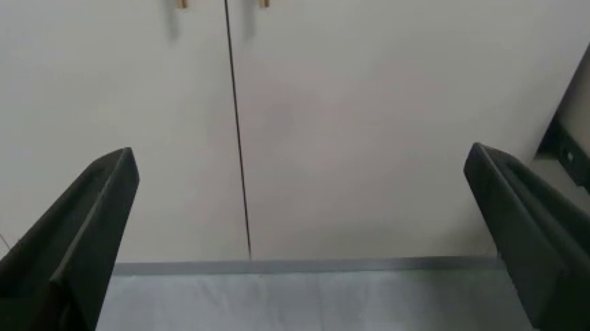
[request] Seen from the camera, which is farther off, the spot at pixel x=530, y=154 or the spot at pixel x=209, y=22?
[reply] spot at pixel x=530, y=154
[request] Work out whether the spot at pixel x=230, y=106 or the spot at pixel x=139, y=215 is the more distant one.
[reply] spot at pixel x=139, y=215
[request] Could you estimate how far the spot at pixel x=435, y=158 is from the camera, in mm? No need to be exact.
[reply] 607
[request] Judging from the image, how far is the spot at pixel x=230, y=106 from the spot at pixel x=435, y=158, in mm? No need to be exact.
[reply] 280
